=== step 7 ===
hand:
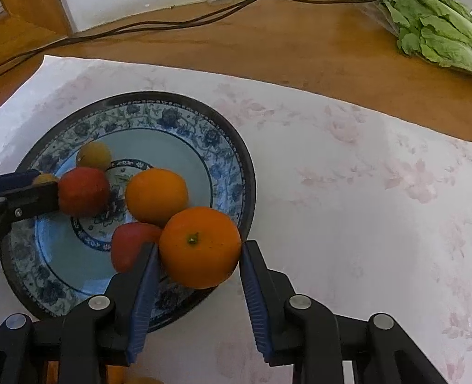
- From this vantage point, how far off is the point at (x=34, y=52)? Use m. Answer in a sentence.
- It's 0.331 m away.
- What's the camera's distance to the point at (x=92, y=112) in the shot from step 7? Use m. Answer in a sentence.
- The depth is 0.200 m.
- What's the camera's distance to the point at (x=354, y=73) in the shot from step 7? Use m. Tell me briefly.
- About 0.254 m.
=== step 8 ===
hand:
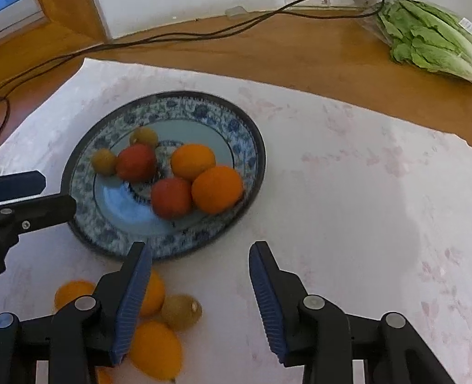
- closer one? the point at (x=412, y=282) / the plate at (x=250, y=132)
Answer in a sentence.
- The point at (x=412, y=282) is nearer the lens.
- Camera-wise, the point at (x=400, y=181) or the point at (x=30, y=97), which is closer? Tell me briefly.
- The point at (x=400, y=181), it seems.
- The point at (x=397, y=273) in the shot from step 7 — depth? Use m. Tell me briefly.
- Roughly 0.144 m from the viewpoint.
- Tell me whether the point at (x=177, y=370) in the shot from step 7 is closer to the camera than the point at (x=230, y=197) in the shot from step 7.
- Yes
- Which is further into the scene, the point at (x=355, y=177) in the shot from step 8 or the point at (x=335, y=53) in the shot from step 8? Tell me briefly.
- the point at (x=335, y=53) in the shot from step 8
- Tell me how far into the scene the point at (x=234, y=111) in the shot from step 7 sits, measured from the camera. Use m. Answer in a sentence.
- It's about 0.219 m away.
